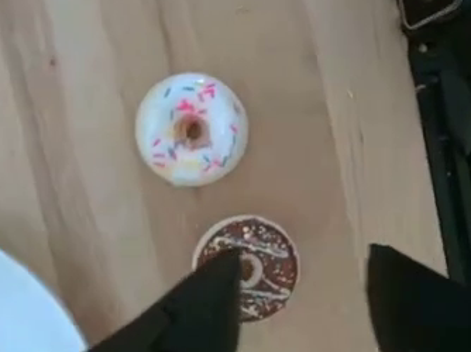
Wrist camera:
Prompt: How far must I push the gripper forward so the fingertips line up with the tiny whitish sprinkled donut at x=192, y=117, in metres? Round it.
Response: Estimated 0.10 metres.

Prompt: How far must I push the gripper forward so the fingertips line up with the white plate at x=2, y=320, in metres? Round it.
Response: Estimated 0.07 metres.

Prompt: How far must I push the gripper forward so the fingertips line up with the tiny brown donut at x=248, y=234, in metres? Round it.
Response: Estimated 0.09 metres.

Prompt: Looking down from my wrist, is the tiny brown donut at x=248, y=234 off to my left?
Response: yes

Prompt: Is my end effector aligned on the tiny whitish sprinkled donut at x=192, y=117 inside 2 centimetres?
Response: no

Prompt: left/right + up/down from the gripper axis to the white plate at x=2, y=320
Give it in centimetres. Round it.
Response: Go 13 centimetres left and 8 centimetres down.

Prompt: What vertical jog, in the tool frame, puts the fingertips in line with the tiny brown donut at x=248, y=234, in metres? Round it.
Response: You'd move 0.04 metres down.

